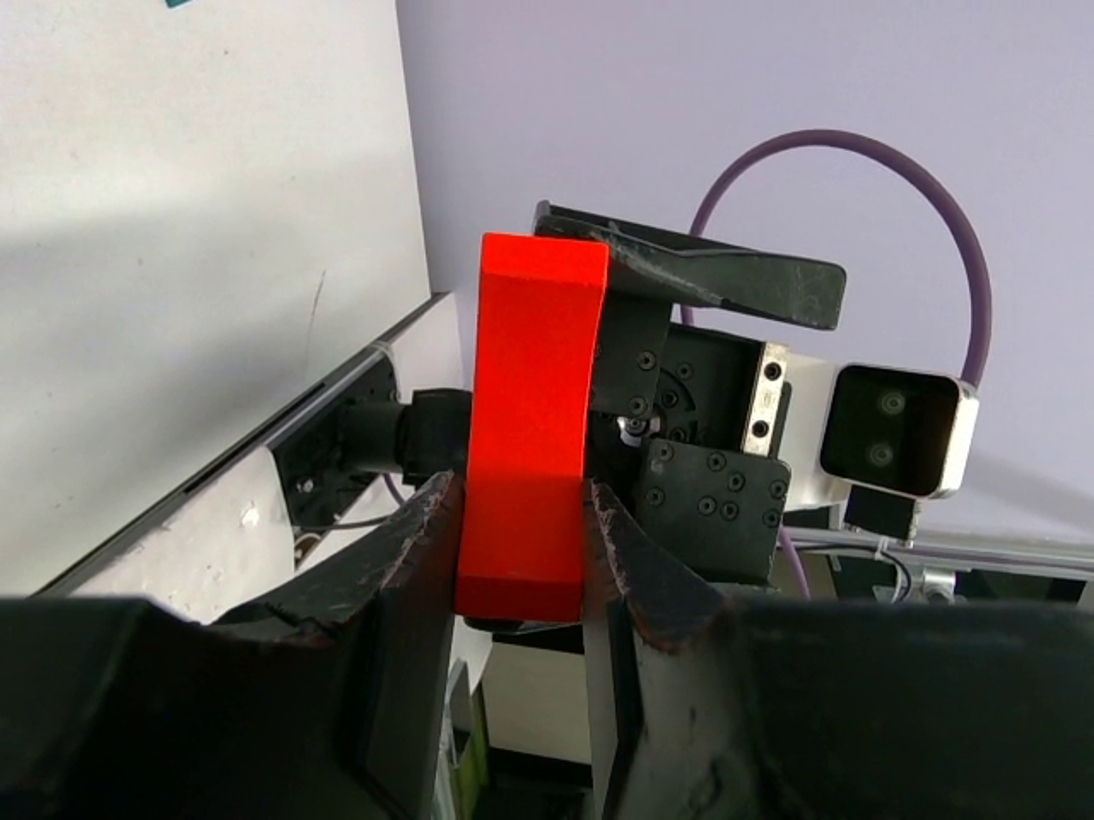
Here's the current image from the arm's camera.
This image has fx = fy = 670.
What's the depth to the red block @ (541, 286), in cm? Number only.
14.1

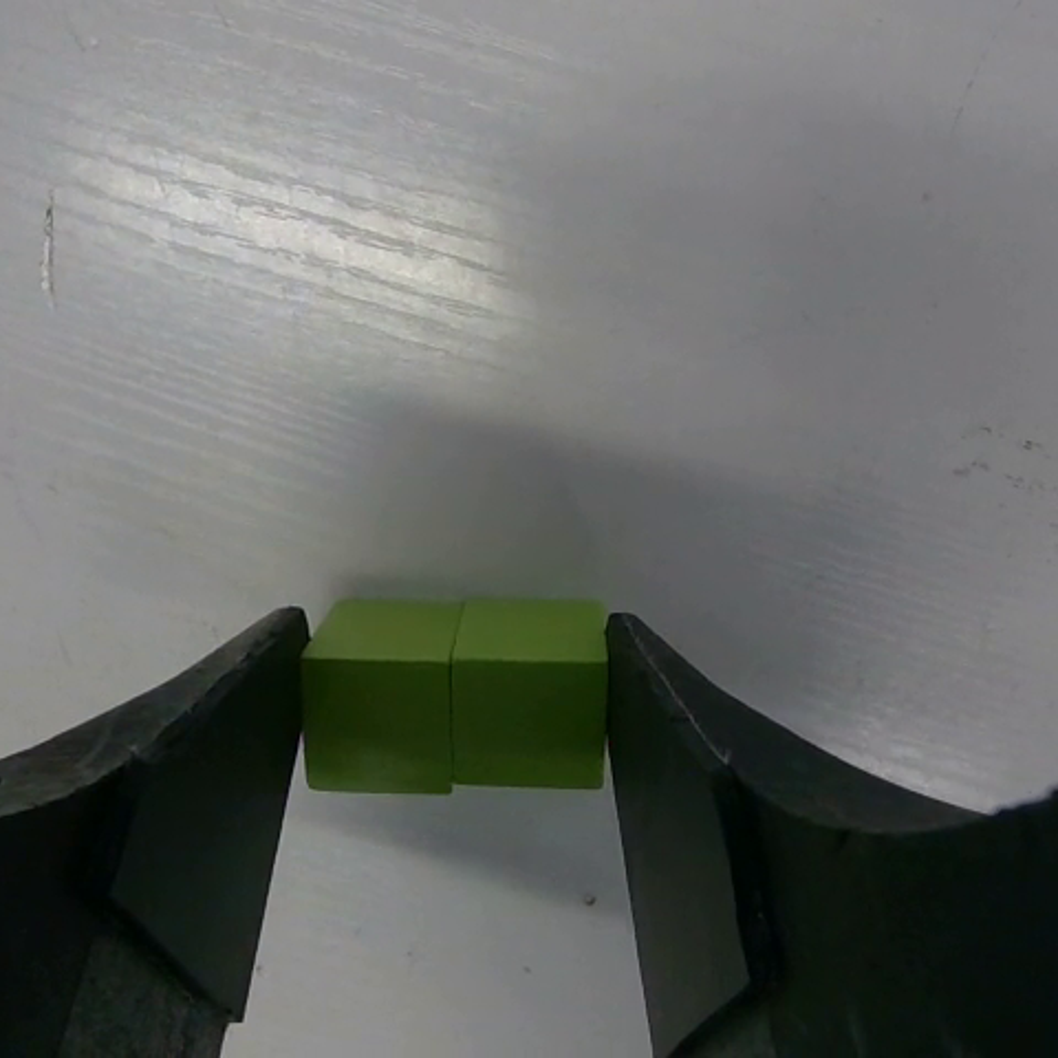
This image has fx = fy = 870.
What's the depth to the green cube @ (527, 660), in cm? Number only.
13.4

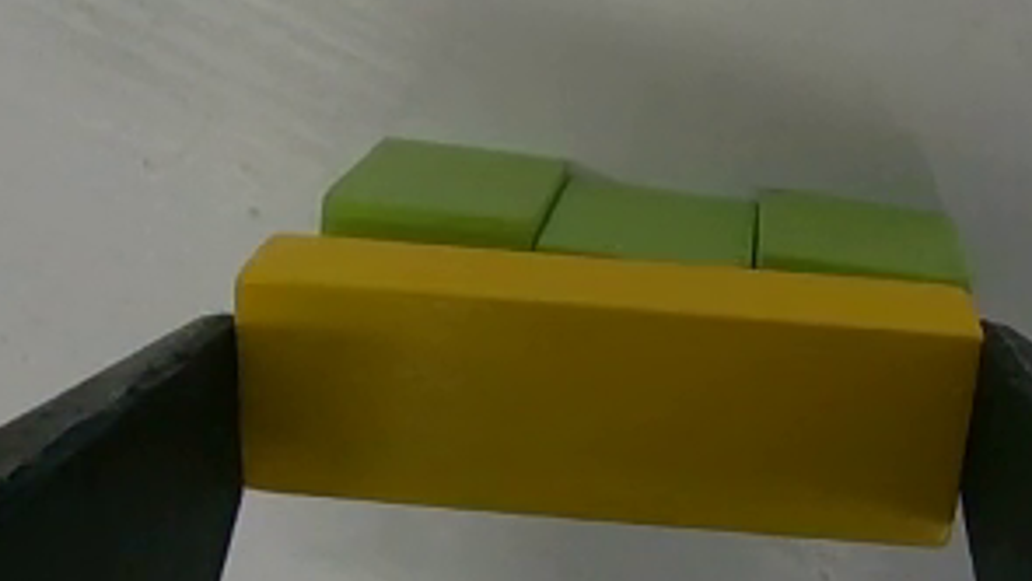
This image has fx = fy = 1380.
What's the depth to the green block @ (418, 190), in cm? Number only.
16.2

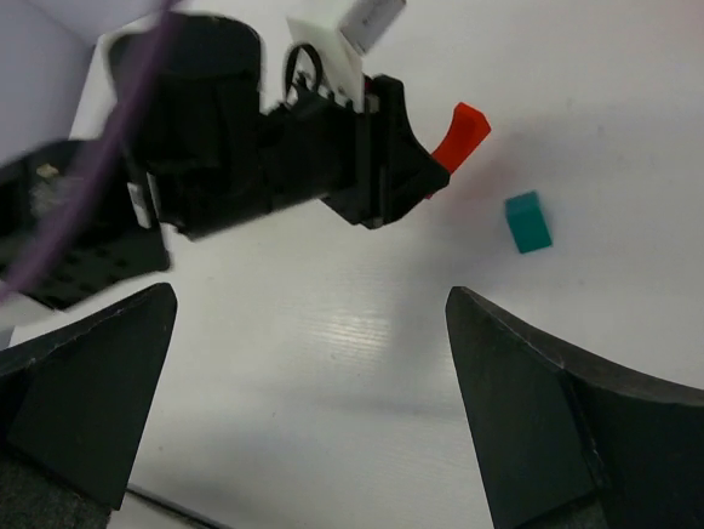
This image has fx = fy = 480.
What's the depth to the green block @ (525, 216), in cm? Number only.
36.4

